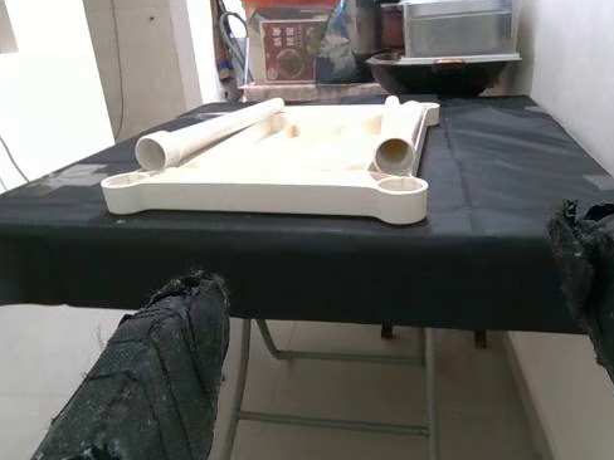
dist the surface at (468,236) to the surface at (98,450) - 18.0 in
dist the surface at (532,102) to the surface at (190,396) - 46.1 in
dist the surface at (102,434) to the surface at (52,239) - 22.9 in
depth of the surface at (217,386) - 3.7 in
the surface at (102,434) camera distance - 2.5 in
